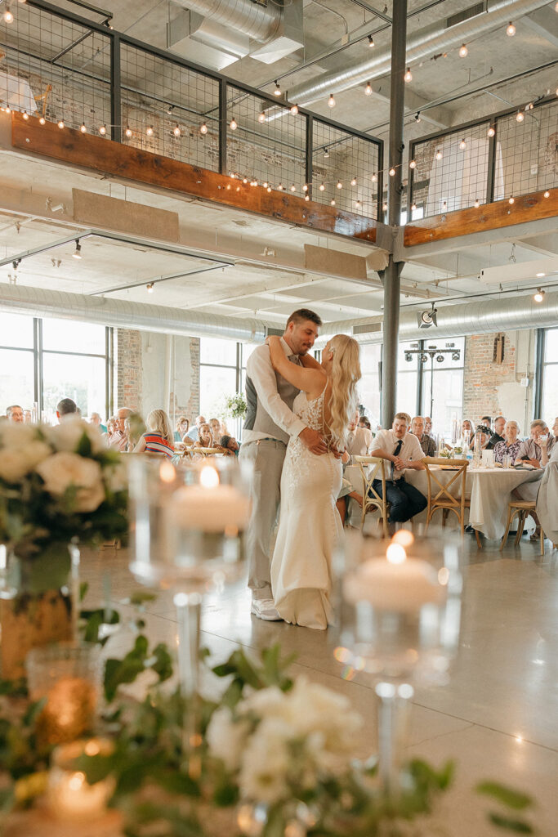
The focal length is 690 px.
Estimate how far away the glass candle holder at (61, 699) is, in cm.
97.0
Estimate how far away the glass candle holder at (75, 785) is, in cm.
79.9
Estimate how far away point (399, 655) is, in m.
0.771
